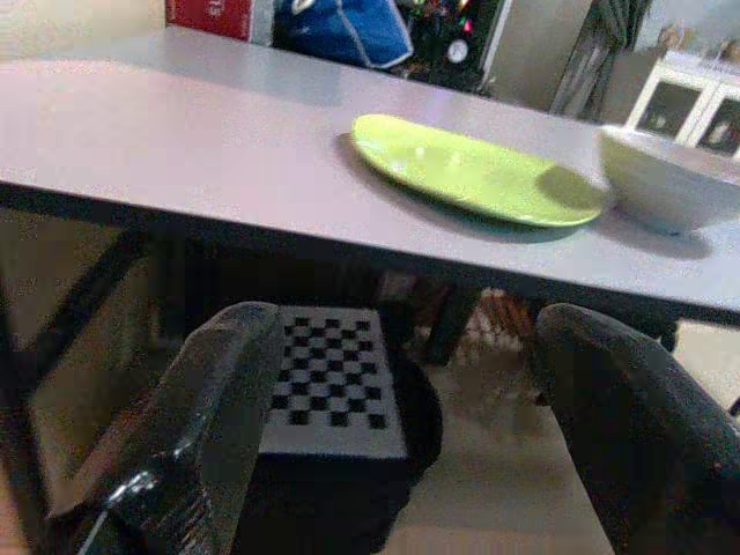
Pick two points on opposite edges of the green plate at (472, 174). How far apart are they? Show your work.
Actual size: about 21.2 cm
Edges: (354, 141), (600, 211)
Size in the image = sqrt((600 - 354)^2 + (211 - 141)^2) = 256 px
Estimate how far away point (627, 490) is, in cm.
7.1
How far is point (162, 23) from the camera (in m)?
0.86
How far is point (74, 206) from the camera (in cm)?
24.9
